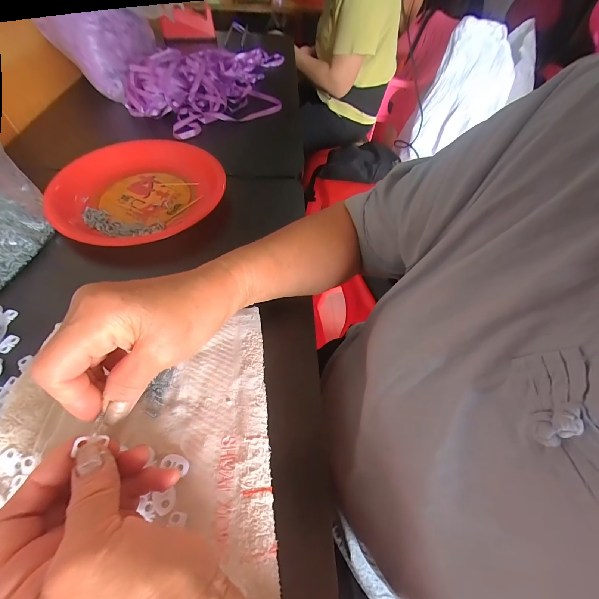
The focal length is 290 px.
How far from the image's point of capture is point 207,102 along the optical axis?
55.8 centimetres

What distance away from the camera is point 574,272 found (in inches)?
6.13

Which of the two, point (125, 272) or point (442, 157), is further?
point (125, 272)

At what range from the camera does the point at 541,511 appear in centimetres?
15.3

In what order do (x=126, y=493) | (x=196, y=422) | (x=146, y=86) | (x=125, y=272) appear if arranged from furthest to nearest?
(x=146, y=86), (x=125, y=272), (x=196, y=422), (x=126, y=493)

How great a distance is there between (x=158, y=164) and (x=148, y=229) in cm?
14.8

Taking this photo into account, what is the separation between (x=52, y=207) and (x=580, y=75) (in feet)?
1.643

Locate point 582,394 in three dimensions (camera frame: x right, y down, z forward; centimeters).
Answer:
(14.3, 4.8, 14.5)

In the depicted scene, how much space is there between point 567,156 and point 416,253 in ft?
0.390

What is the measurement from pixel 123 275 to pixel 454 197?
15.11 inches

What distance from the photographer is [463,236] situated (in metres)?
0.215

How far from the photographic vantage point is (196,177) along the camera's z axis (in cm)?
44.1

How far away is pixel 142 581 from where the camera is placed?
12.5 cm

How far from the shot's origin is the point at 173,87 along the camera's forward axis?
523mm

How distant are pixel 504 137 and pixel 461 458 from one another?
0.698 ft

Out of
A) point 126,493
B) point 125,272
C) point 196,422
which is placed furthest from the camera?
point 125,272

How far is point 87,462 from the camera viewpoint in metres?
0.162

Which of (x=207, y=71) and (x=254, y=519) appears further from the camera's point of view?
(x=207, y=71)

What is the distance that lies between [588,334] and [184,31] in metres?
1.173

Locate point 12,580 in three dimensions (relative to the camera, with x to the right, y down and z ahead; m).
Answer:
(-0.124, 0.122, 0.124)

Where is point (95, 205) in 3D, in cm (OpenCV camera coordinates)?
(-28.2, -12.9, 39.5)

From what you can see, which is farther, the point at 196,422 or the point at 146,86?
the point at 146,86

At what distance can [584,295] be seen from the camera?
0.153m
